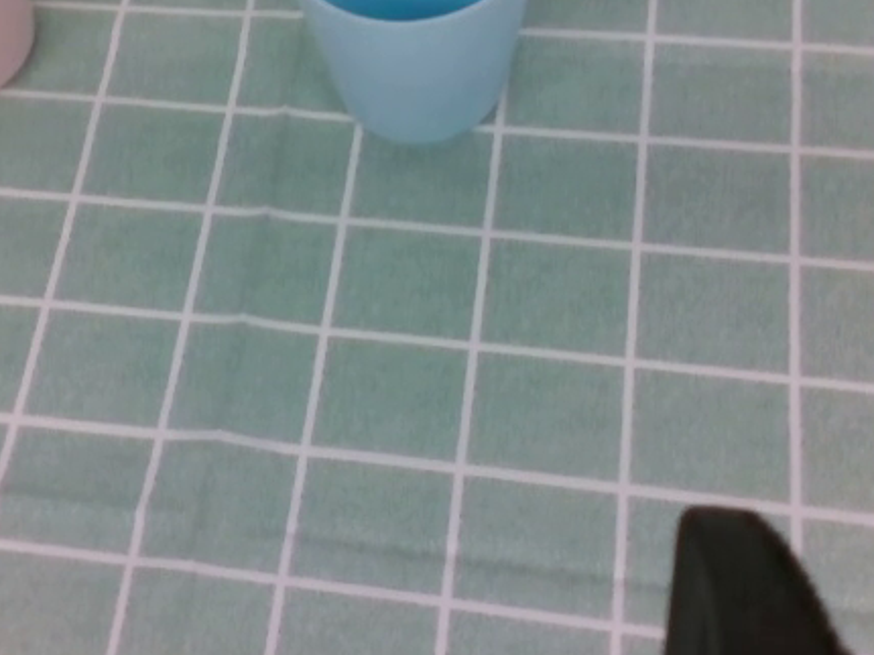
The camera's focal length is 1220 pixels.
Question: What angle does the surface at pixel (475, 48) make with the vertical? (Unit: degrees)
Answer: 5

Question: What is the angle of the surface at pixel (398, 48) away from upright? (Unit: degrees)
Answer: 6

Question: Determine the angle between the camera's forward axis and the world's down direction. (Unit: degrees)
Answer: 21

